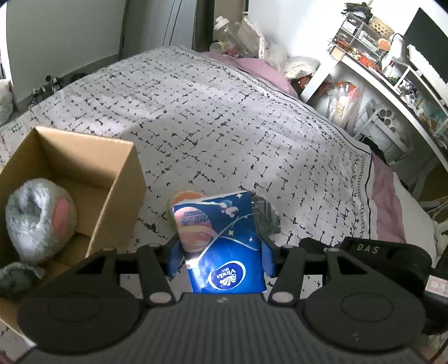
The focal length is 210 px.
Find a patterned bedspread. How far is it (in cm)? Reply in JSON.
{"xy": [207, 128], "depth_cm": 36.6}
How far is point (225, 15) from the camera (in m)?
0.667
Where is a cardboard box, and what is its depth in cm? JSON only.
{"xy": [100, 171], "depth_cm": 21.1}
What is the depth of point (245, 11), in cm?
78.4
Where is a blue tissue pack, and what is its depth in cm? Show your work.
Position in the image: (221, 243)
Endpoints: (184, 252), (260, 240)
Size in pixels = sqrt((260 - 184)**2 + (252 - 240)**2) = 77 px
Physical size ~ 4.7 cm
Distance from the camera = focal length * physical size / size in pixels = 210 * 4.7 / 77 = 12.8 cm
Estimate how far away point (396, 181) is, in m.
0.508
